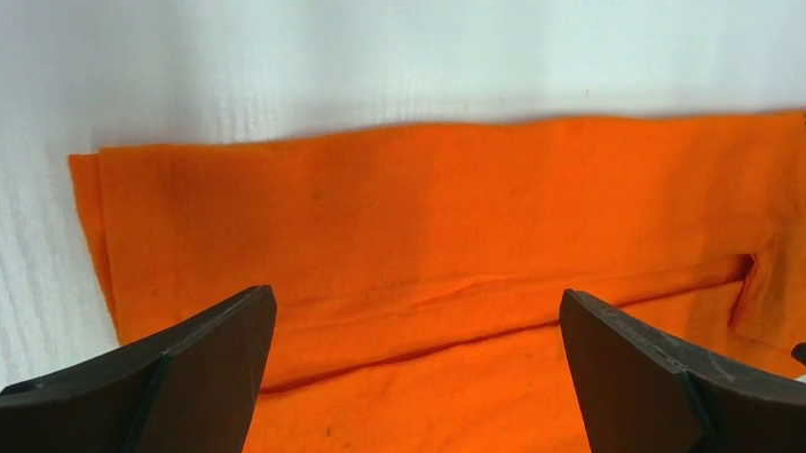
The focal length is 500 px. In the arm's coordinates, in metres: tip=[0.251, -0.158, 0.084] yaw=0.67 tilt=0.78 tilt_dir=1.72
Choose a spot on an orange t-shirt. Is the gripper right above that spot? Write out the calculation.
Orange t-shirt: at (419, 232)
Going straight down, the gripper lands at: (343, 247)
Error right in the picture: about 0.036 m
Error up in the picture: about 0.003 m
Picture right, in the arm's axes = (cos(yaw), sin(yaw)) = (cos(0.67), sin(0.67)) = (0.784, 0.621)
Picture up, in the arm's axes = (-sin(yaw), cos(yaw)) = (-0.621, 0.784)
Move = error right * picture right + error up * picture up = 0.036 * (0.784, 0.621) + 0.003 * (-0.621, 0.784) = (0.026, 0.025) m
Target = tip + move = (0.251, -0.158) + (0.026, 0.025) = (0.277, -0.133) m
Distance to move = sqrt(0.026^2 + 0.025^2) = 0.036 m
Lined up (within 0.02 m)? 0.036 >= 0.02, so no
